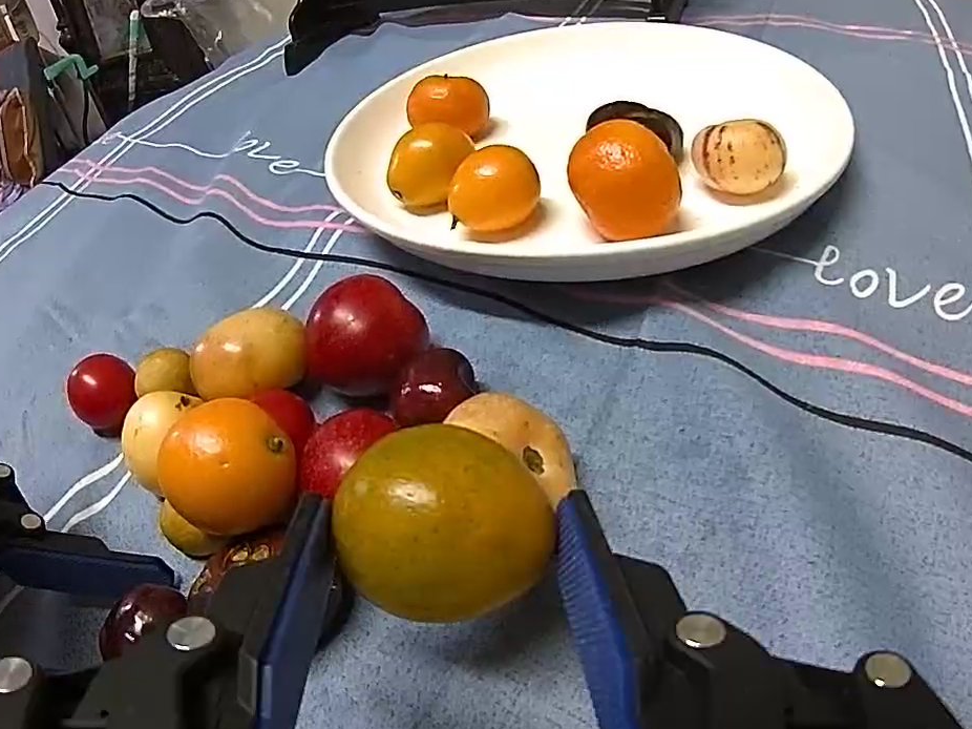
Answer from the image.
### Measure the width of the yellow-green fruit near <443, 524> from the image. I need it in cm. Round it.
4

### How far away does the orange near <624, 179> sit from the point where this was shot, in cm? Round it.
22

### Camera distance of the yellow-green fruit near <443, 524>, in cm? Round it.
11

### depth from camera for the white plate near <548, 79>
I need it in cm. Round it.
37

